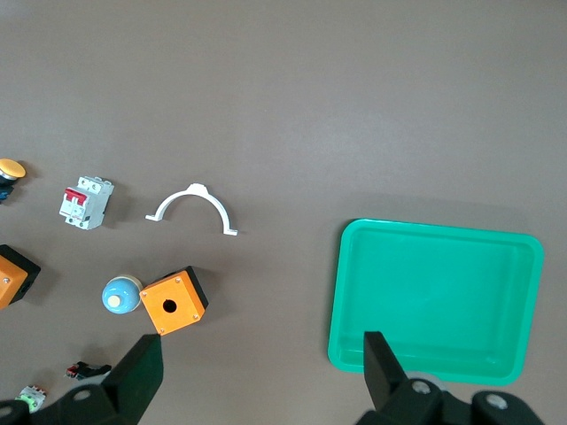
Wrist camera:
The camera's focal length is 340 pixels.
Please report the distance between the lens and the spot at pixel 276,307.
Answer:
Roughly 0.598 metres from the viewpoint.
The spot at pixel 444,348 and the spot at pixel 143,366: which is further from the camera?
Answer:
Farther: the spot at pixel 444,348
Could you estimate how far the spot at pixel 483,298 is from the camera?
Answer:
0.592 metres.
